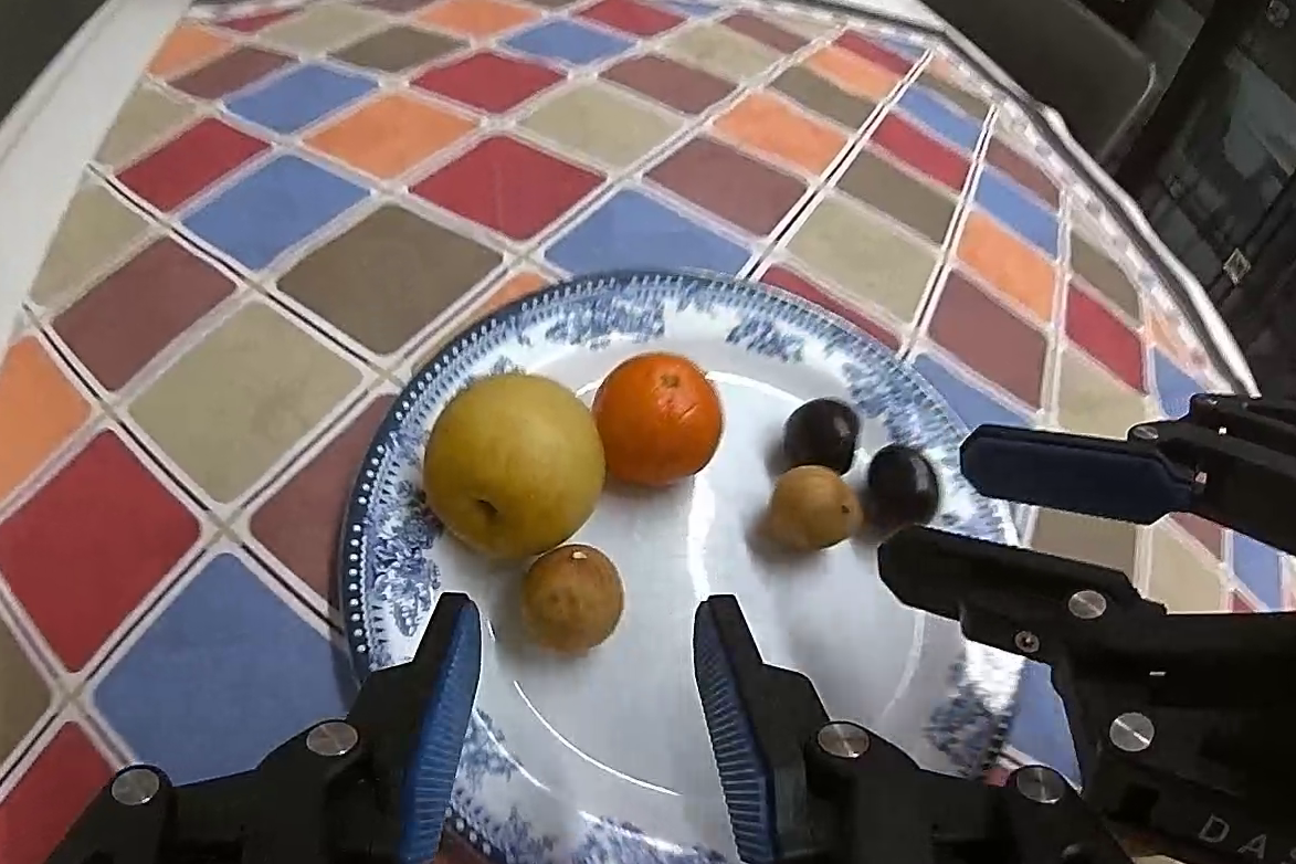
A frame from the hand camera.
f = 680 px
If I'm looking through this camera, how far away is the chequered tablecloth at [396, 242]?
262 mm.
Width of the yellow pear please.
48 mm.
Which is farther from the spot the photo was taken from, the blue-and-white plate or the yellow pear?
The blue-and-white plate.
